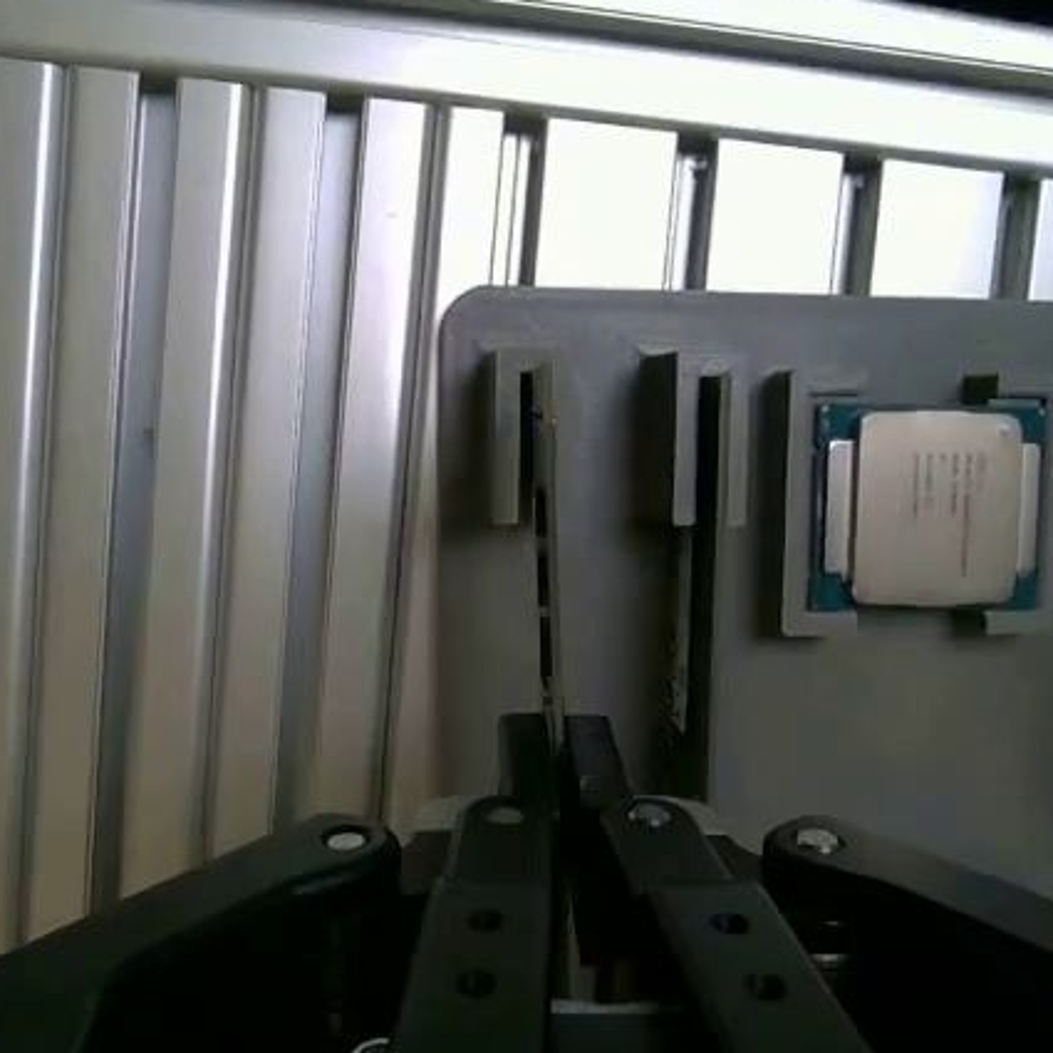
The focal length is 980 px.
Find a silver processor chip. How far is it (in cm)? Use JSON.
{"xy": [935, 526], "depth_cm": 21.0}
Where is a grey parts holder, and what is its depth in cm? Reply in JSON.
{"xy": [935, 732], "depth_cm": 22.7}
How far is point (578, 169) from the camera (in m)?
0.22
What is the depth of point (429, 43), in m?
0.22
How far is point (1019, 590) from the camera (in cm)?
21.5
